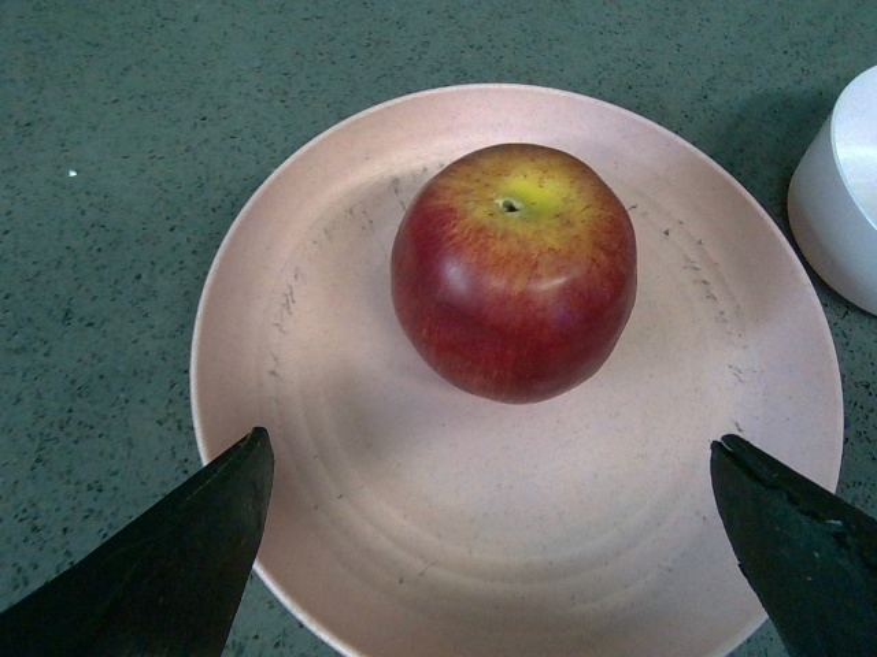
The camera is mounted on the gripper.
Query: To bring the bowl near (832, 190) into line with the stationary gripper, toward which side of the picture should it be moved?
[1] right
[2] left
Result: 2
Query: Is the gripper situated to the left of the apple near (513, 260)?
[1] No
[2] Yes
Result: 2
Query: If the plate near (446, 520) stays put, which way does the bowl near (832, 190) go to reach it, right or left?
[1] right
[2] left
Result: 2
